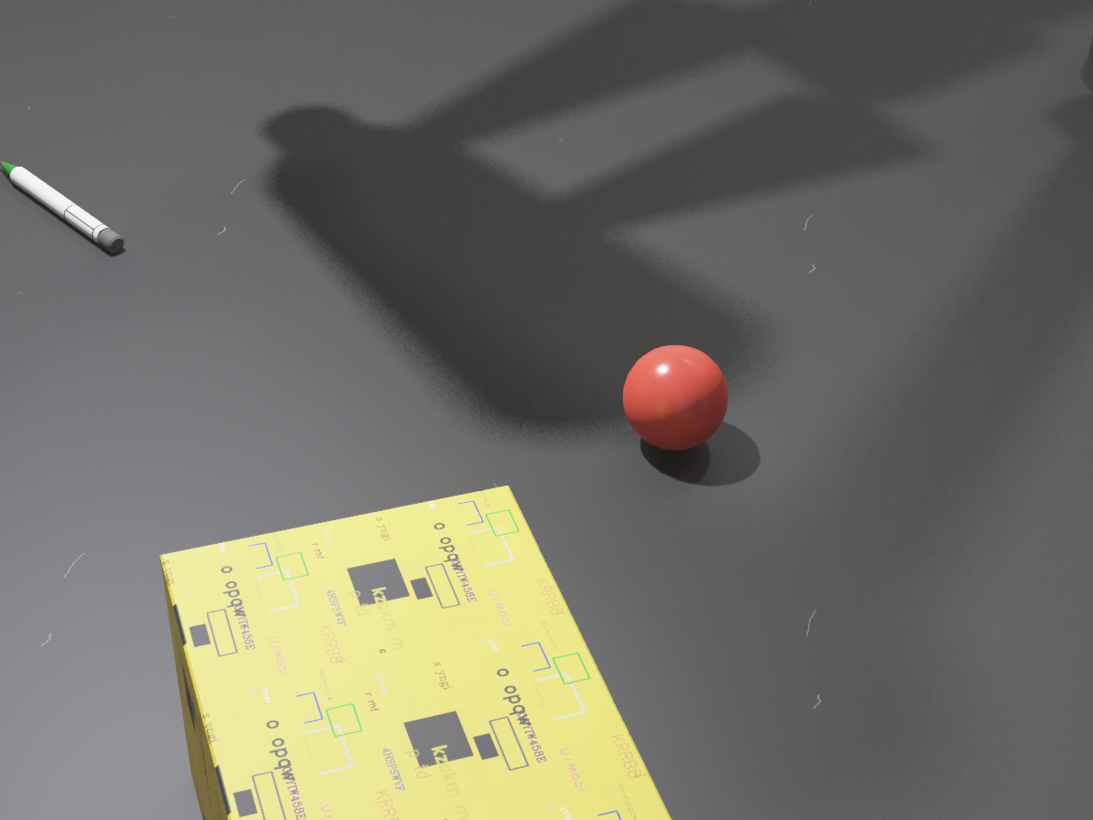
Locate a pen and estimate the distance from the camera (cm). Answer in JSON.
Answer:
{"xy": [65, 208], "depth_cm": 94.0}

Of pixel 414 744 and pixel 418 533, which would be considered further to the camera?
pixel 418 533

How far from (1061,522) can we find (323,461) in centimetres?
29.5

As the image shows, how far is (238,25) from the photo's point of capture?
111.0 centimetres

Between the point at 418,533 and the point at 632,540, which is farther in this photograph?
the point at 632,540

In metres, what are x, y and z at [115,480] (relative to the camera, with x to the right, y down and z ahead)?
(-0.173, 0.028, 0.793)

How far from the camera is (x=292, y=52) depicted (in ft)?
3.562

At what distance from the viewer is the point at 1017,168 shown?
99.6 centimetres

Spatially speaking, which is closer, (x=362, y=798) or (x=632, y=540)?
(x=362, y=798)

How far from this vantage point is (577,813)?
20.86 inches

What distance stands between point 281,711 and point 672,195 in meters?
0.475

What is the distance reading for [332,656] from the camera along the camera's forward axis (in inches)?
22.66

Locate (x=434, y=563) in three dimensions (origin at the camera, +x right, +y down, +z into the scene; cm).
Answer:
(-3.5, 4.7, 60.8)

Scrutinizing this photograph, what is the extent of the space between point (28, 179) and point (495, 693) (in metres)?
0.499

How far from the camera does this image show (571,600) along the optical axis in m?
0.740

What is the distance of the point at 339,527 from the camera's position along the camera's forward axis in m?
0.621

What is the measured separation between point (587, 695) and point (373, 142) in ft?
1.657

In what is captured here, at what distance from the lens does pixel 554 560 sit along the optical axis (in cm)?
75.8
